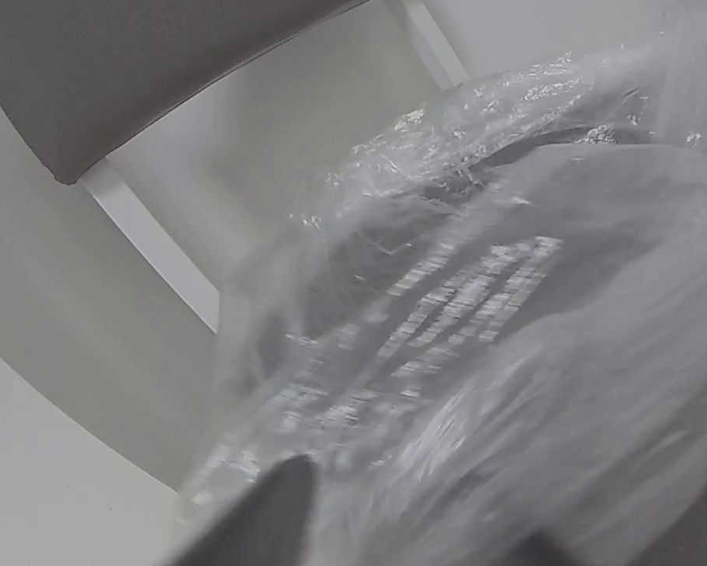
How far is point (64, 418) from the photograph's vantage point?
0.22m

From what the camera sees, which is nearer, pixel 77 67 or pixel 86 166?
pixel 77 67

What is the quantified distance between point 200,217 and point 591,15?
66.8 cm

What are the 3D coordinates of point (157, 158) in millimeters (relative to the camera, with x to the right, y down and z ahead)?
(-229, -142, 429)

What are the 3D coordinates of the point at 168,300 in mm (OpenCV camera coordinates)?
(-219, 23, 454)

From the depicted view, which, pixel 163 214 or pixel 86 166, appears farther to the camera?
pixel 163 214

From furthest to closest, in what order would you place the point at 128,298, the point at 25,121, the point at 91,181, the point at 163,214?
the point at 163,214
the point at 128,298
the point at 91,181
the point at 25,121

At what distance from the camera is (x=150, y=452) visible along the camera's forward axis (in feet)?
0.89

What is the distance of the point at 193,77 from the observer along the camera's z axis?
0.26 meters

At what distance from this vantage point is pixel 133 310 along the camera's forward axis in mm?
373

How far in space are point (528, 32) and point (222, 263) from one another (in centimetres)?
54.1

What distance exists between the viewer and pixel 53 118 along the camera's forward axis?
219 millimetres

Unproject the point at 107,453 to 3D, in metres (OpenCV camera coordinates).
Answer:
(-0.167, 0.117, 0.239)

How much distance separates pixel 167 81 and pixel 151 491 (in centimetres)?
29.4

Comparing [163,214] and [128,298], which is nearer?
[128,298]

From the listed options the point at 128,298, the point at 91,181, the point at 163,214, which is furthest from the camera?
the point at 163,214

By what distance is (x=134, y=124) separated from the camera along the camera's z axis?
25.4 cm

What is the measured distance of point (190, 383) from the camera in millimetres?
384

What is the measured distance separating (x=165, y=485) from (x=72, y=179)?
22.8cm

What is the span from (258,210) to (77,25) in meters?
0.30

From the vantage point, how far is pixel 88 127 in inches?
9.18

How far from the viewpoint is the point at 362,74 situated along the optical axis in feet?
1.49

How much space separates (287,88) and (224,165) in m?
0.12
